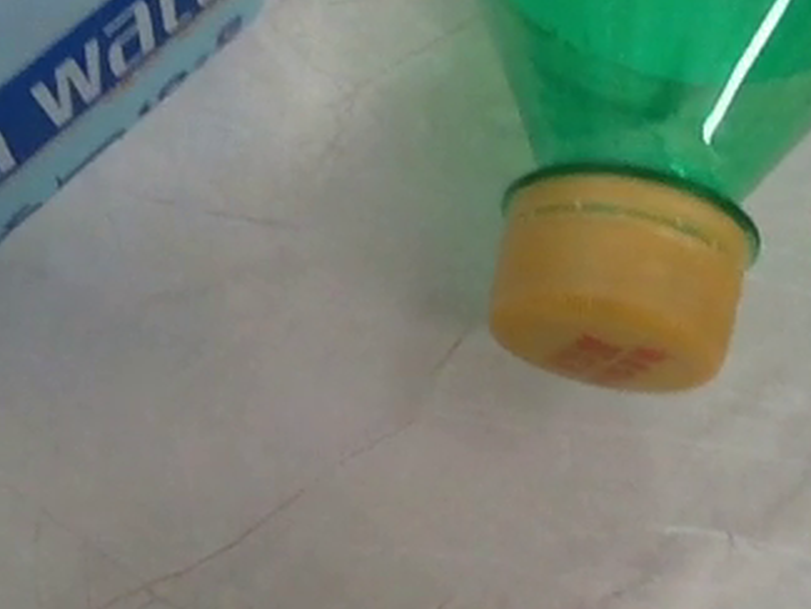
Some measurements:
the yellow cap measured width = 3 centimeters.
